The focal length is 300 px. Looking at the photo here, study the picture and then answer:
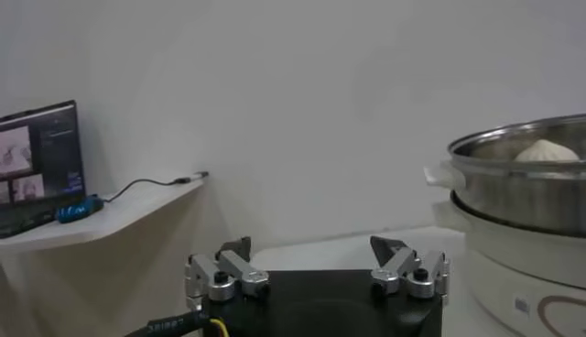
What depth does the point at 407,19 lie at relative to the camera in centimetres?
62.2

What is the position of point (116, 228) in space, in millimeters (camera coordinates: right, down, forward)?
(-274, 87, 456)

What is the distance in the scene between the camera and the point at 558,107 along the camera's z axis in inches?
23.79

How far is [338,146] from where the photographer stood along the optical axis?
0.696m

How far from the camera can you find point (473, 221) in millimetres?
366

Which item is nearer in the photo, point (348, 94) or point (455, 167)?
point (455, 167)

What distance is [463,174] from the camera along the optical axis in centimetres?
37.6

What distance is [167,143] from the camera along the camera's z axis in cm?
76.6

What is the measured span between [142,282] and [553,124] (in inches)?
39.55

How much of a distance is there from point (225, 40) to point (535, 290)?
0.708 metres

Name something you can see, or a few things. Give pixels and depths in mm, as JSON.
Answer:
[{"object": "steamer", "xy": [526, 179], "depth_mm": 293}]

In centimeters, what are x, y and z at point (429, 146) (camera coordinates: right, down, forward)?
(29.6, -5.4, 66.3)

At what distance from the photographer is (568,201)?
0.271 m

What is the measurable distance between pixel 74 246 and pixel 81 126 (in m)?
0.352

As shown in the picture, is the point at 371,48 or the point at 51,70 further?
the point at 51,70

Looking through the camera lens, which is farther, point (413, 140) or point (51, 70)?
point (51, 70)

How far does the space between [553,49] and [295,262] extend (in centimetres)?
67.5

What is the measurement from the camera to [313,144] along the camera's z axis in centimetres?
70.4
